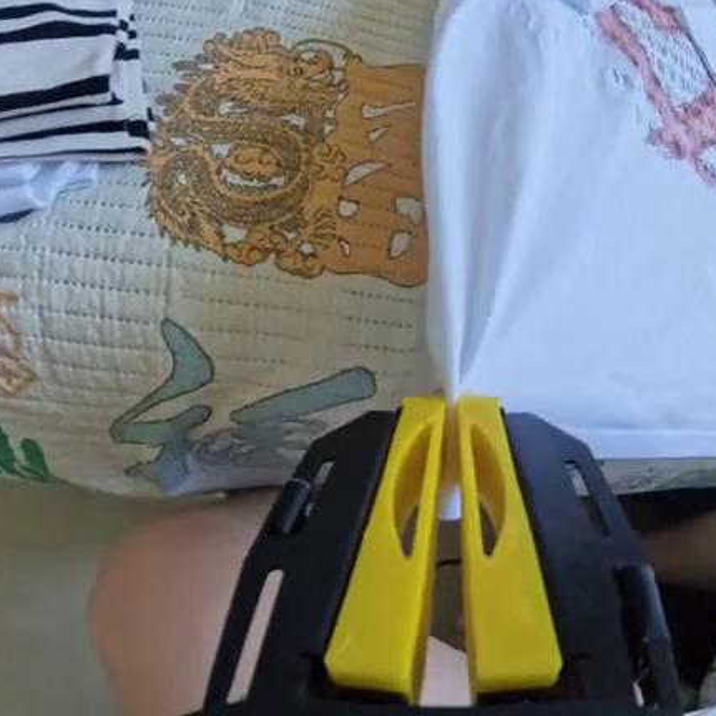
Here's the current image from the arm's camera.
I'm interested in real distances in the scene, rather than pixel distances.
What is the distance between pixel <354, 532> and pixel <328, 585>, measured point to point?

1.2 cm

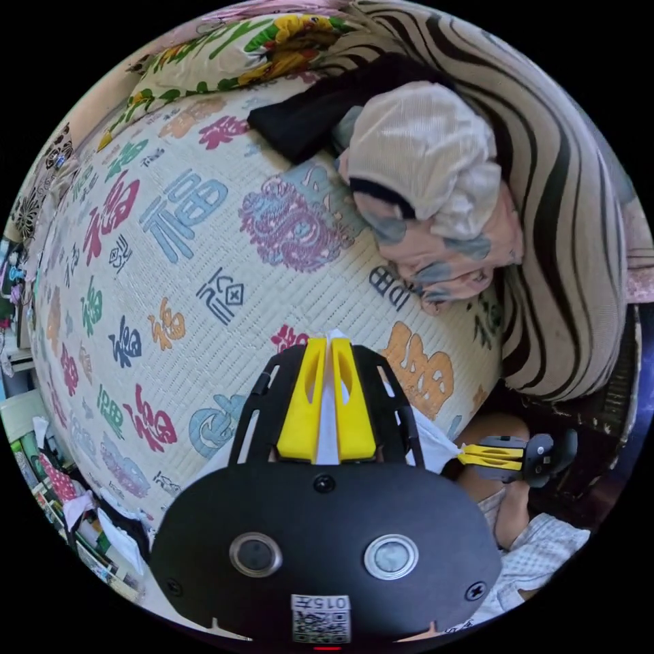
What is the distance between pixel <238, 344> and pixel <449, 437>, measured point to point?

35.4 cm

